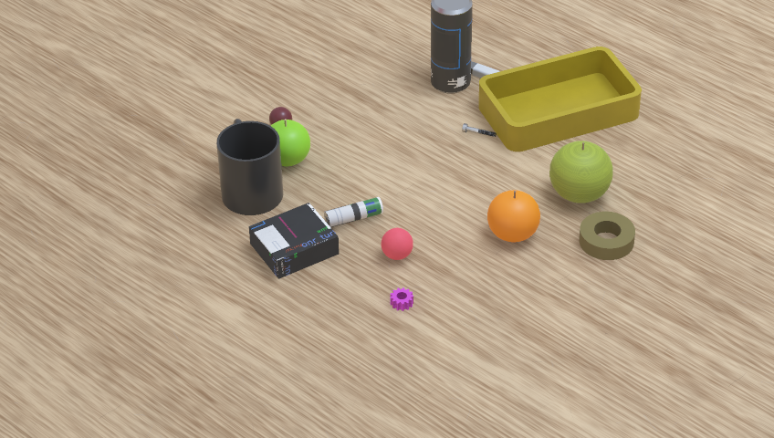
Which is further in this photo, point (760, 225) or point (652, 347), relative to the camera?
point (760, 225)

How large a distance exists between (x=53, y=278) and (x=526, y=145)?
61.4cm

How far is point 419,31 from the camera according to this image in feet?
8.350

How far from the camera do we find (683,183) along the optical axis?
2.303 meters

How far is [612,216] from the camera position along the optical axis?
7.318 ft

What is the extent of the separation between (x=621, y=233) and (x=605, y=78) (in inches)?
12.69

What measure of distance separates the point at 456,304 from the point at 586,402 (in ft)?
0.681

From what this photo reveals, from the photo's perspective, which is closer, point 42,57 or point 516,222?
point 516,222

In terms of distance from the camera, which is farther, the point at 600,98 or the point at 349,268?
the point at 600,98

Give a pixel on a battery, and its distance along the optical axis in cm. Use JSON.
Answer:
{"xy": [353, 212], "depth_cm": 224.4}

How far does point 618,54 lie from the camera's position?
2501 mm

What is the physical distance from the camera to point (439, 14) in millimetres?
2358

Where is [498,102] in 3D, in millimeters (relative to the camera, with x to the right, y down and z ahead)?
(142, -148, 2361)

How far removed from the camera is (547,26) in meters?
2.551

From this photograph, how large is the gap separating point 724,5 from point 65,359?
1068mm

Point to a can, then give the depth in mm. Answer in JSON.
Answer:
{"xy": [451, 45], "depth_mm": 2384}

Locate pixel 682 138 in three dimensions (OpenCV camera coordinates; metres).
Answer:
(0.377, -0.103, 2.368)

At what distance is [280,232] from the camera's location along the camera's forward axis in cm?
220.0

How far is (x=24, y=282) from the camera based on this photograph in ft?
7.170
